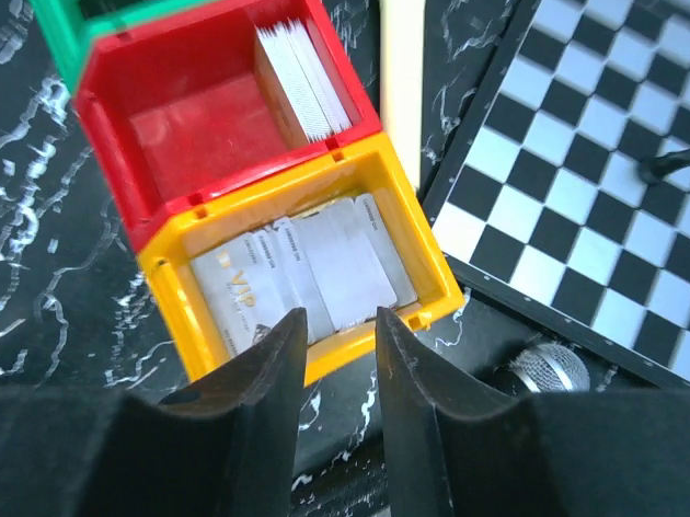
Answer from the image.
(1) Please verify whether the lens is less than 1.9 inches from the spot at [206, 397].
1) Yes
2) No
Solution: 2) No
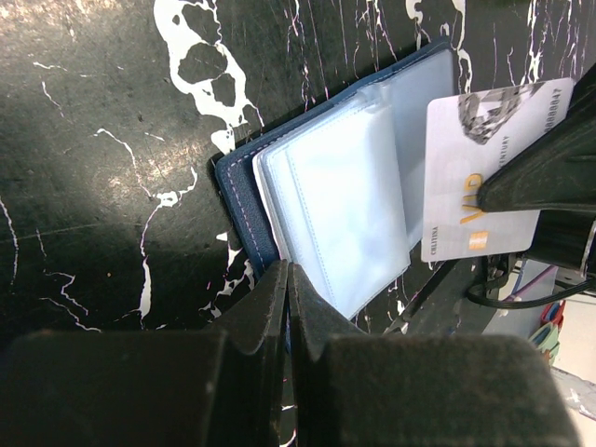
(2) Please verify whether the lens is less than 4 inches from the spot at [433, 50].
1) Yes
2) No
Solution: 2) No
